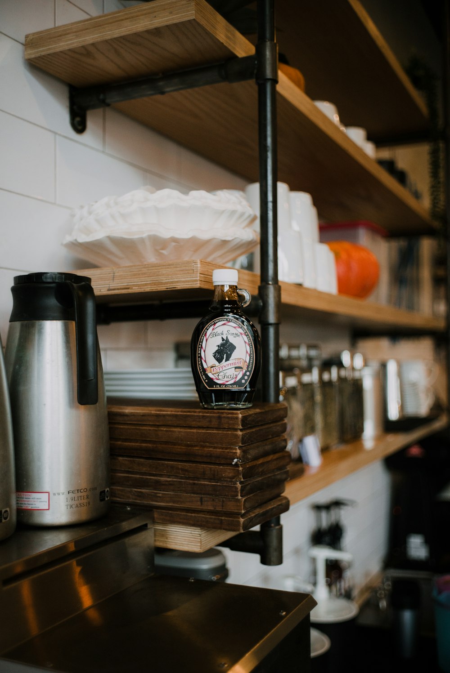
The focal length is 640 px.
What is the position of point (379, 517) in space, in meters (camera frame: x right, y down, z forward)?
(0.67, 0.78, 2.77)

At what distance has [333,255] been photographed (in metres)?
1.46

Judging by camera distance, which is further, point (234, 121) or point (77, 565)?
point (234, 121)

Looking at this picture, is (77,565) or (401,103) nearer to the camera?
(77,565)

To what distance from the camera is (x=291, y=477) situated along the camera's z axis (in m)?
1.15

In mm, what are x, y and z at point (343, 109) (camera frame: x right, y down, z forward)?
(375, -718, 2029)

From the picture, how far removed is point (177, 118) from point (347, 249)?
71 centimetres

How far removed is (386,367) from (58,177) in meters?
1.51

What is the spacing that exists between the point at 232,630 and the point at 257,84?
29.8 inches

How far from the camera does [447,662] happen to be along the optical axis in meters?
1.73

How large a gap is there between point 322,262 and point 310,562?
118 centimetres

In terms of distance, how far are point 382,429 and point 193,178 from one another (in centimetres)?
106

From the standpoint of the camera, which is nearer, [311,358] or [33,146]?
[33,146]

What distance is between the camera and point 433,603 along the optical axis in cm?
214

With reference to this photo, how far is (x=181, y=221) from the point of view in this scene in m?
0.90

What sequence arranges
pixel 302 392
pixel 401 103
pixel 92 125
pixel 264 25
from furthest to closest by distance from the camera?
pixel 401 103, pixel 302 392, pixel 92 125, pixel 264 25

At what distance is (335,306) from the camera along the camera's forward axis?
1375 millimetres

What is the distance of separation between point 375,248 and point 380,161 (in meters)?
0.30

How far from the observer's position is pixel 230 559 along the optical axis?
5.20ft

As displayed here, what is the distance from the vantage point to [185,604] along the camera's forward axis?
0.75m

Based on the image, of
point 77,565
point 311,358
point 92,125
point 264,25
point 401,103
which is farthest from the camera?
point 401,103

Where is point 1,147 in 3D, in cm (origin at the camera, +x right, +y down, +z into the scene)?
(-33, -28, 95)

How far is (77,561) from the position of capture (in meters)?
0.70
